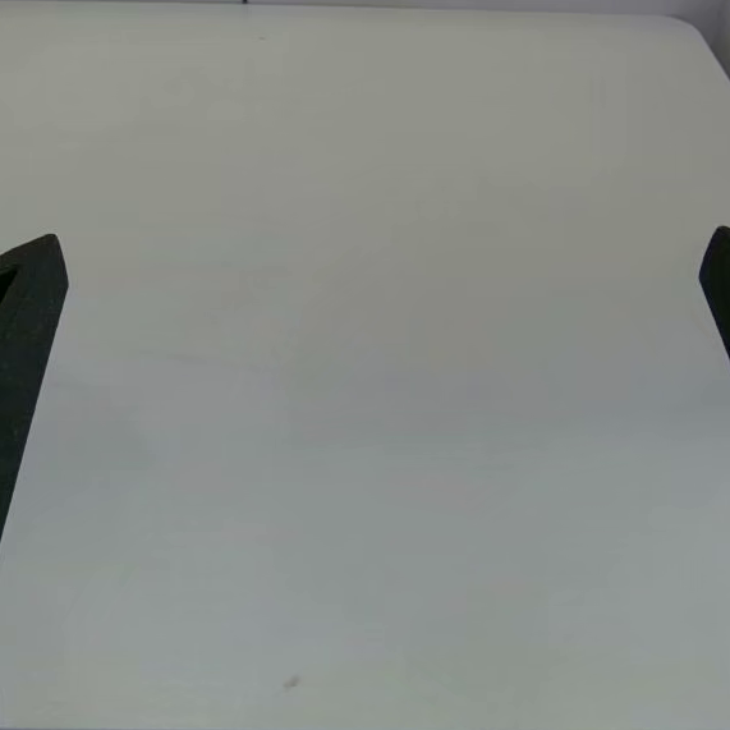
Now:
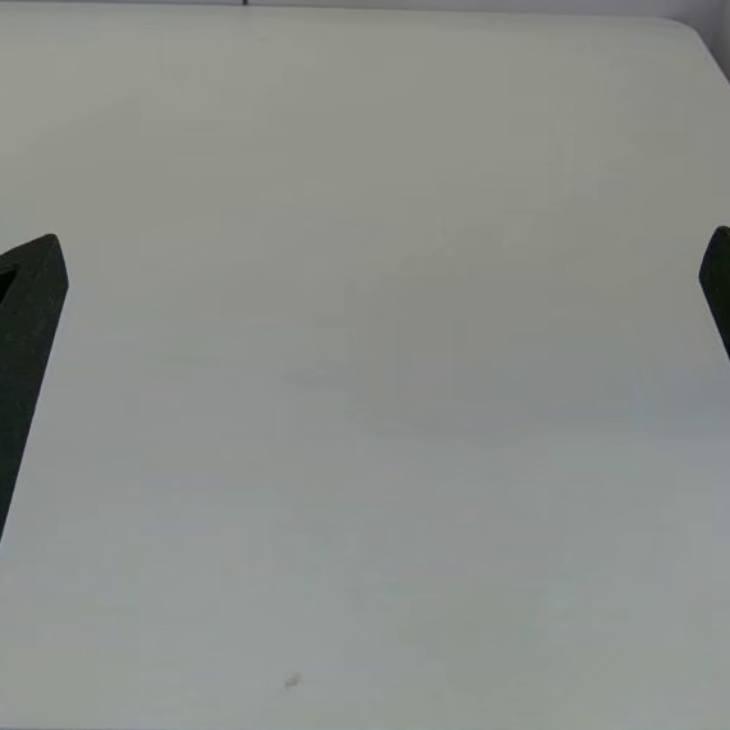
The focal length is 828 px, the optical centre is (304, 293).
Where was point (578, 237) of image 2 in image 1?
[578, 235]
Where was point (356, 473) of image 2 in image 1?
[355, 473]
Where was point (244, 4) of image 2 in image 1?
[244, 2]
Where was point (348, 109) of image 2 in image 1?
[348, 107]
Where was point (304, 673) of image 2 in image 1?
[303, 674]
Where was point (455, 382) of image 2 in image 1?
[455, 382]
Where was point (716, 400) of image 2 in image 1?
[717, 400]
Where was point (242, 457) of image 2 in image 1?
[241, 457]
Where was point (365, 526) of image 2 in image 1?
[364, 526]
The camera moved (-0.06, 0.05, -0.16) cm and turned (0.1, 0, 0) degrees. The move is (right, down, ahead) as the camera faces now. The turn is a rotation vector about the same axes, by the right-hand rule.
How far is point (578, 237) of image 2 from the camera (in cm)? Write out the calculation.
Same point in image 1: (578, 235)
Lens distortion: small
With the camera's turn undone = (578, 235) rotated by (-0.1, 0, 0) degrees = (578, 236)
Disparity in y = 236 - 237 = -1 px, too small to triangulate
Estimated depth ≈ 48.0 cm
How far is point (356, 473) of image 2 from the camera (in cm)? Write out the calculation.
Same point in image 1: (355, 473)
Lens distortion: small
With the camera's turn undone = (355, 473) rotated by (-0.1, 0, 0) degrees = (355, 475)
Disparity in y = 475 - 473 = 2 px, too small to triangulate
Estimated depth ≈ 35.9 cm
